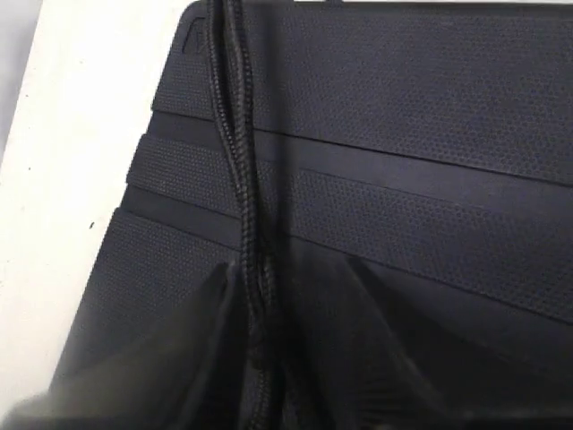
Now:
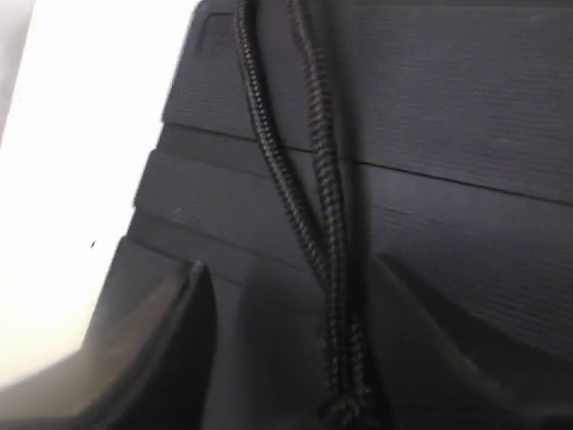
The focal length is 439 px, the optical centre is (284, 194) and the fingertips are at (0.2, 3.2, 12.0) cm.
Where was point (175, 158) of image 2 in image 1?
[162, 140]
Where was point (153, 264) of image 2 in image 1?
[142, 228]
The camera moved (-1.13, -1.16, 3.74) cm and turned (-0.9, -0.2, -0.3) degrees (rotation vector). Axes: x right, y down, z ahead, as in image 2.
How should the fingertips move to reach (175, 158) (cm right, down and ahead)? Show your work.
Same point in image 1: (162, 140)
Lens distortion: small, but there's too little parallax to triangulate reliably
Estimated depth: about 16.4 cm
Right of the camera = (x - centre x) * depth / focal length = (175 - 284) * 16.4 / 439 = -4.1 cm
Down from the camera = (y - centre y) * depth / focal length = (158 - 194) * 16.4 / 439 = -1.3 cm
Offset = (right, down, depth) - fingertips = (-4.1, -1.3, 16.4) - (0.2, 3.2, 12.0) = (-4.3, -4.5, 4.4) cm
Between the fingers? no
